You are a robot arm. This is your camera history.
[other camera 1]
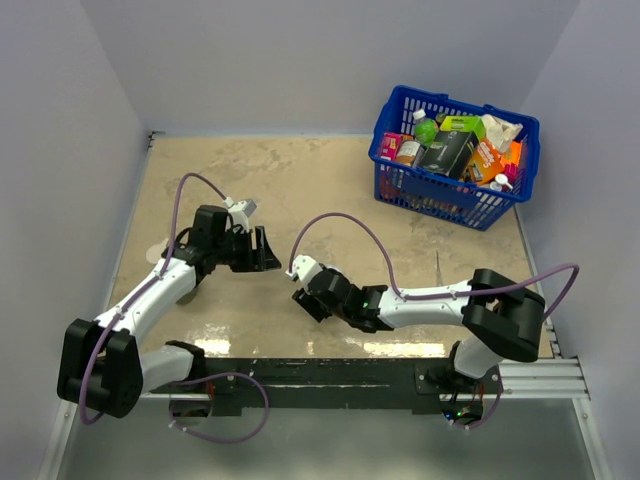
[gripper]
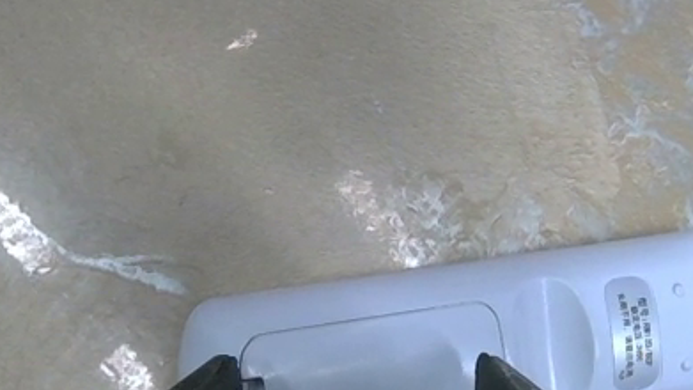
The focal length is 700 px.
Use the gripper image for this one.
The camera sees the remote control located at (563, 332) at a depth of 167 mm.
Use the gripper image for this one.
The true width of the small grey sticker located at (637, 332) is 11 mm.
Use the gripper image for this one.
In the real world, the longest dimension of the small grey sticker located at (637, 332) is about 27 mm.
